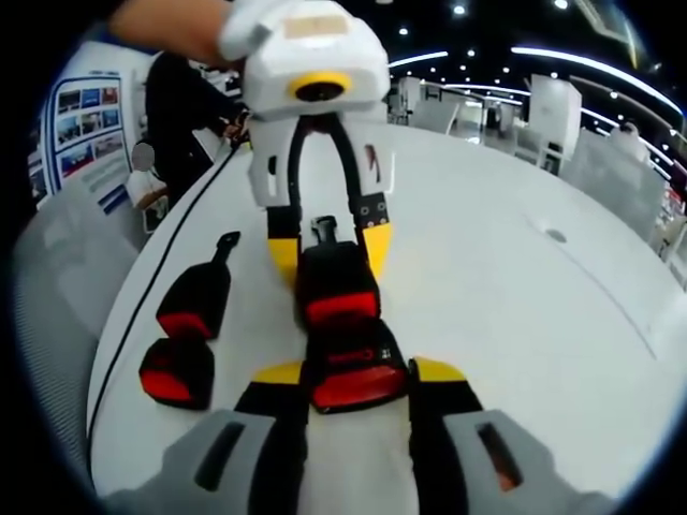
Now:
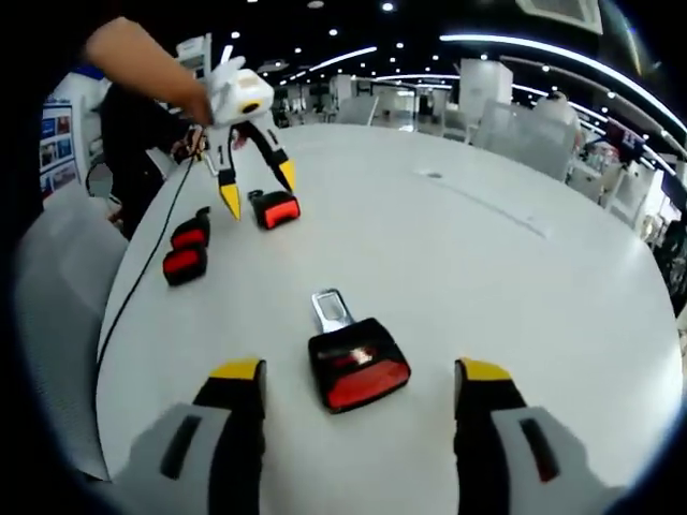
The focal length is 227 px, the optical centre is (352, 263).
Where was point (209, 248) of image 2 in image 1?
[222, 335]
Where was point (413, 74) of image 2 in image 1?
[483, 85]
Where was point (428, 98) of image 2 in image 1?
[496, 111]
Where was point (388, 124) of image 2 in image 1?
[455, 134]
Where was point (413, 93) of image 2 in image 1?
[481, 105]
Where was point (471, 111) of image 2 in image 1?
[542, 131]
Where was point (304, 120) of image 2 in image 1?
hidden
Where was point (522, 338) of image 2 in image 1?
out of view
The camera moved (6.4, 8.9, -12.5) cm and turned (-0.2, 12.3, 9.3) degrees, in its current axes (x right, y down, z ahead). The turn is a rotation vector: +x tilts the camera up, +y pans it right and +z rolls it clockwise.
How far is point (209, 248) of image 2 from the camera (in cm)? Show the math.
In image 1: (222, 335)
Lens distortion: too large to triangulate
Depth ≈ 24.6 cm
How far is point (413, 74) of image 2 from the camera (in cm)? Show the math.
In image 1: (483, 85)
Lens distortion: too large to triangulate
Depth ≈ 428.3 cm
